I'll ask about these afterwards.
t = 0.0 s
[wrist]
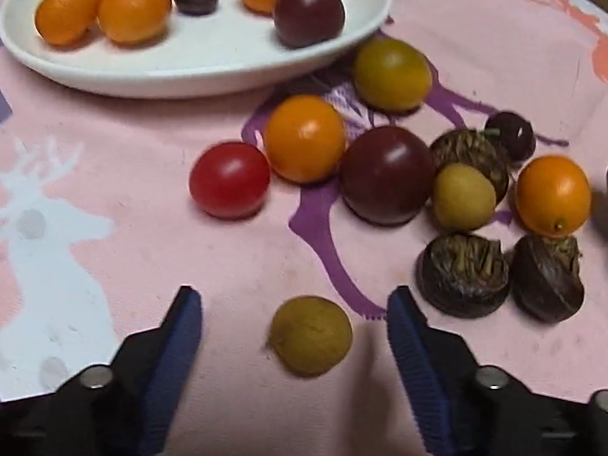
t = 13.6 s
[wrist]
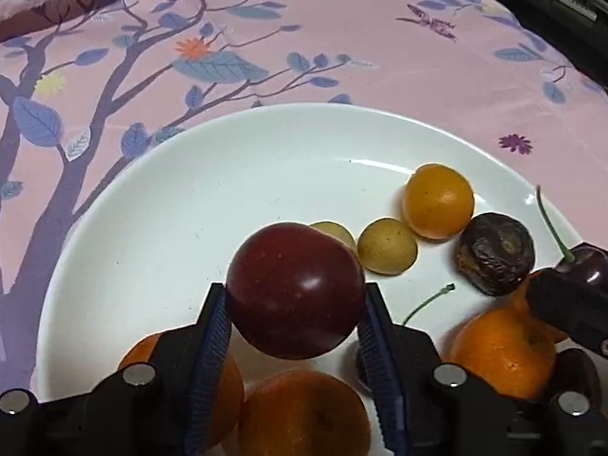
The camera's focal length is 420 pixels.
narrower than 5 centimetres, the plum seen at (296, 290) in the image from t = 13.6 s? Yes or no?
Yes.
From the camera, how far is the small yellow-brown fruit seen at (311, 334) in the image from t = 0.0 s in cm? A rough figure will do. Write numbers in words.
Twelve centimetres.
